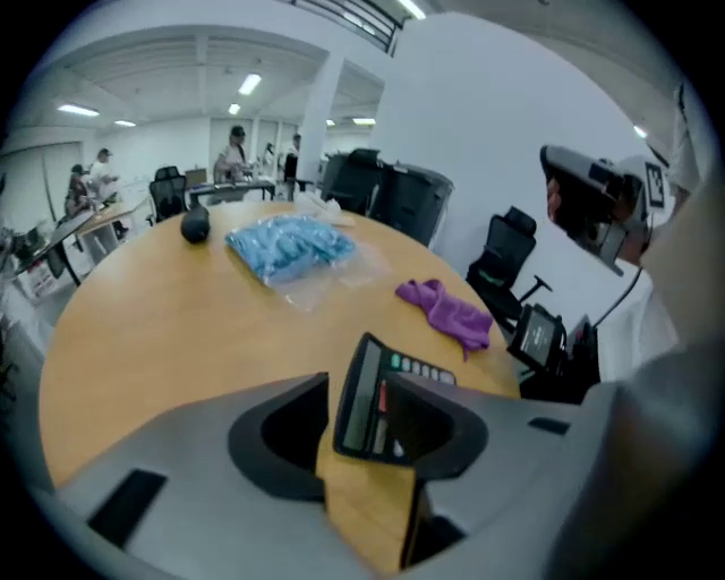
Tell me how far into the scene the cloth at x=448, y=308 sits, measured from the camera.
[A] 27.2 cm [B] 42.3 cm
[A]
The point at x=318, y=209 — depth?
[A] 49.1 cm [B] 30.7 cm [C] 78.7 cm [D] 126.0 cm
[A]
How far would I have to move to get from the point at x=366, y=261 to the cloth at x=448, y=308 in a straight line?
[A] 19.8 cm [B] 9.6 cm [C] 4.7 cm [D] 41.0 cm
[A]
